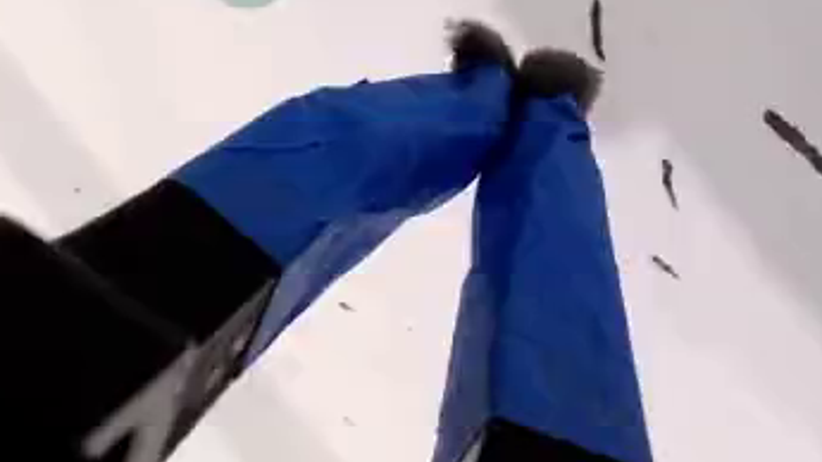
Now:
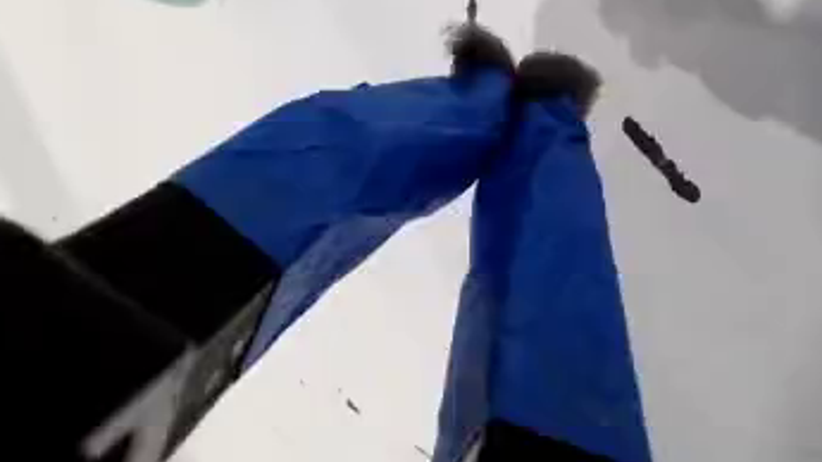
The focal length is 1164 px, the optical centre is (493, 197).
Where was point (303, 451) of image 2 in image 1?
[413, 393]
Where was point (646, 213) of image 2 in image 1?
[774, 176]
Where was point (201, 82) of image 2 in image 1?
[276, 71]
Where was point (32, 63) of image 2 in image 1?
[61, 54]
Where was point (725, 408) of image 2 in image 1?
out of view
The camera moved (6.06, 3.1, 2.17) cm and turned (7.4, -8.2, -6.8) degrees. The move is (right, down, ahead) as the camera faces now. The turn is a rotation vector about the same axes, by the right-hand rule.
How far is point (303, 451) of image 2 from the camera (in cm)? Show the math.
In image 1: (413, 393)
Lens distortion: small
With the camera's turn undone = (413, 393) rotated by (-7.4, 8.2, 6.8) degrees = (547, 550)
Shift in x = 547 - 303 = 244 px
Pixels from centre = 547 - 493 = 54 px
Depth = (focal length * move right - pixels from centre * move ahead) / shift = (1164 * 6.06 - 54 * 2.17) / 244 = (7053.84 - 117.18) / 244 = 6936.66 / 244 = 28.4 cm
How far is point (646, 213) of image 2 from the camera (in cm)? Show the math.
In image 1: (774, 176)
Lens distortion: small
With the camera's turn undone = (774, 176) rotated by (-7.4, 8.2, 6.8) degrees = (952, 375)
Shift in x = 952 - 646 = 306 px
Pixels from centre = 952 - 493 = 459 px
Depth = (focal length * move right - pixels from centre * move ahead) / shift = (1164 * 6.06 - 459 * 2.17) / 306 = (7053.84 - 996.03) / 306 = 6057.81 / 306 = 19.8 cm
